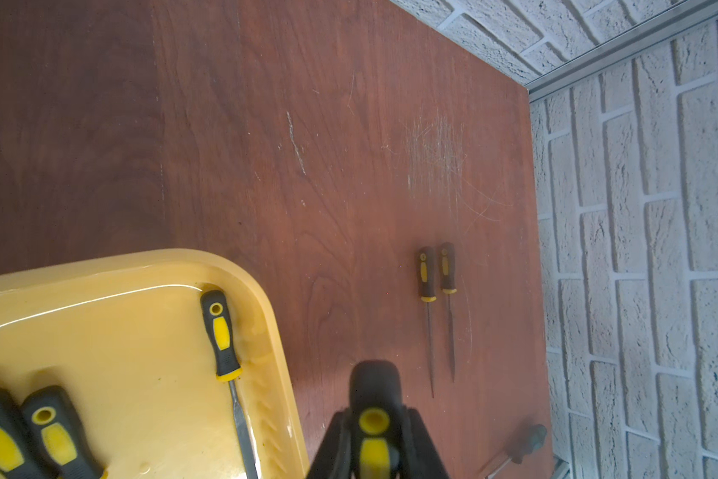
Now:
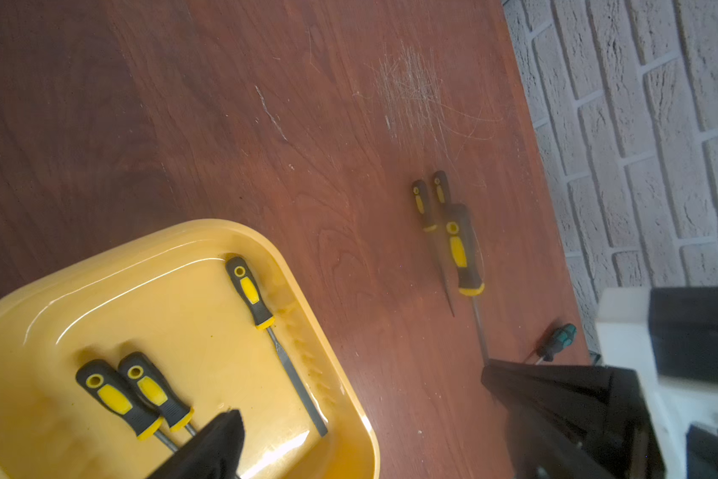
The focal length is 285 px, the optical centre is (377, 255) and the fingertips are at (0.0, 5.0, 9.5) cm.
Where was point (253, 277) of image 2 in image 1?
[229, 318]
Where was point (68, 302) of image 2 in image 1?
out of view
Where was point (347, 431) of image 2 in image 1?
out of view
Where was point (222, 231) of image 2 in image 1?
[205, 264]
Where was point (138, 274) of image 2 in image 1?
[90, 290]
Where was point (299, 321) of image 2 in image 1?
[269, 380]
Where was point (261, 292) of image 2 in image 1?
[234, 337]
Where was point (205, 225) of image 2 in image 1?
[185, 256]
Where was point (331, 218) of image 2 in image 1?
[331, 266]
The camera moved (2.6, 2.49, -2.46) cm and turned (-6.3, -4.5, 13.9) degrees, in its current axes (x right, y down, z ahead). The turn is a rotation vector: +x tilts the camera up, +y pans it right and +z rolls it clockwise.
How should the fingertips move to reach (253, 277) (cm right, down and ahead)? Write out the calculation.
Same point in image 1: (229, 318)
Lens distortion: small
Corrected for the turn = (229, 318) rotated by (6.3, 4.5, -13.9) degrees = (274, 313)
Parallax in y = 313 - 277 = 36 px
Pixels from centre = 313 - 255 = 58 px
Depth = (focal length * move down - pixels from centre * move ahead) / parallax = (285 * 2.49 - 58 * (-2.46)) / 36 = (709.65 - (-142.68)) / 36 = 852.33 / 36 = 23.7 cm
Right of the camera: about -10.4 cm
Down from the camera: about 1.7 cm
From the fingertips = (right, down, depth) - fingertips = (-10.4, 1.7, 23.7) - (0.0, 5.0, 9.5) = (-10.4, -3.3, 14.2) cm
If I closed now, would that point be between the fingertips? no
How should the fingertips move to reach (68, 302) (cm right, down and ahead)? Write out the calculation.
Same point in image 1: out of view, so can't triangulate
Depth by eye: about 17.7 cm
Right of the camera: about -19.3 cm
Down from the camera: about 2.7 cm
From the fingertips = (right, down, depth) - fingertips = (-19.3, 2.7, 17.7) - (0.0, 5.0, 9.5) = (-19.3, -2.3, 8.2) cm
If I closed now, would that point be between the fingertips? no
